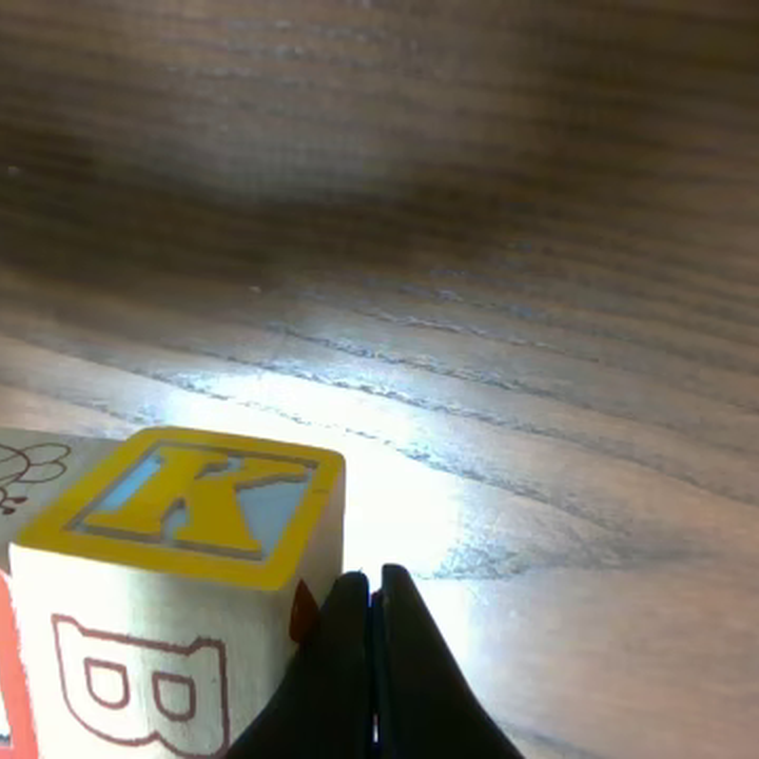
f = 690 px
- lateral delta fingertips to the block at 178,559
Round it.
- 0.02 m left
